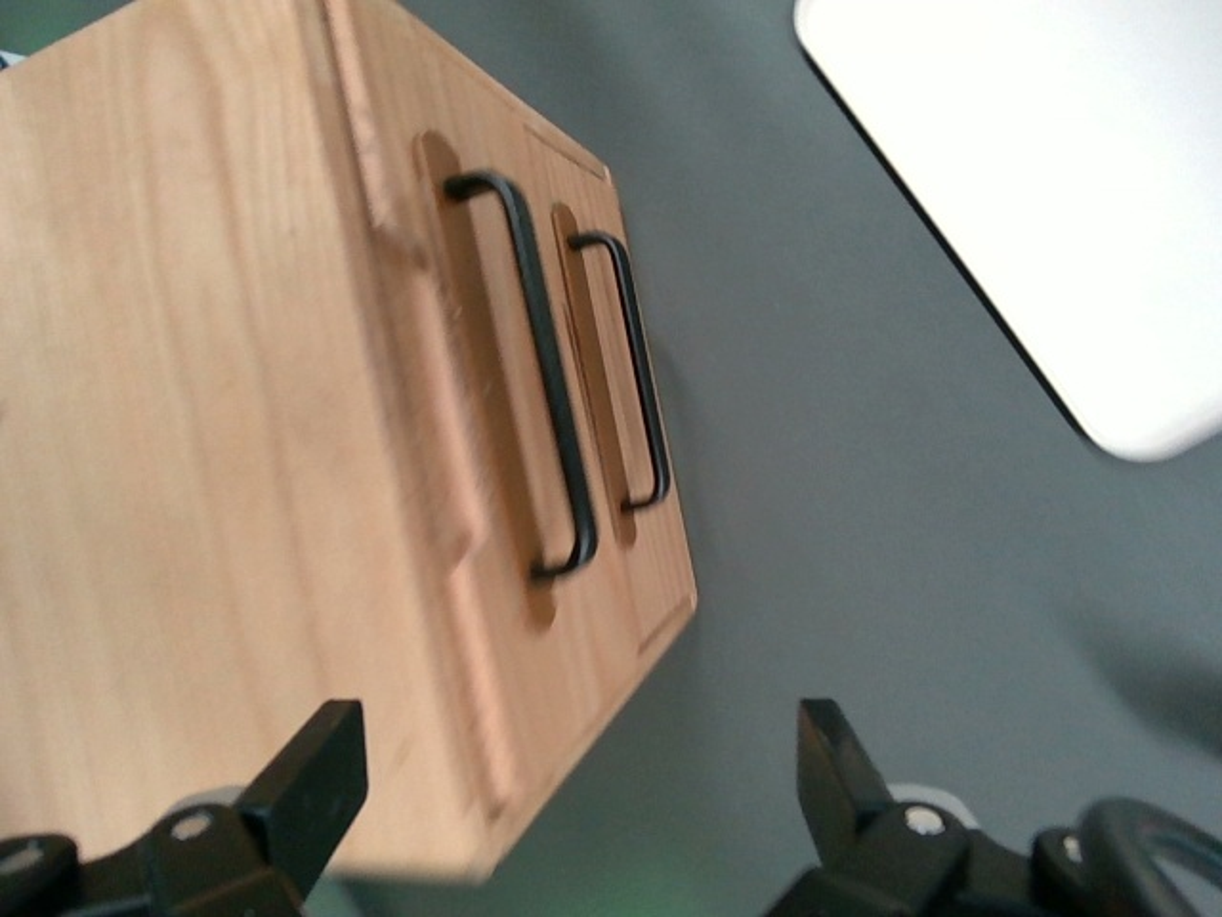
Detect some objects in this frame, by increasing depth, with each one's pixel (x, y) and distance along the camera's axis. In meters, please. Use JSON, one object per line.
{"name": "wooden cabinet", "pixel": [321, 377], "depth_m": 0.267}
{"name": "white rectangular panel", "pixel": [1068, 153], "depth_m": 0.446}

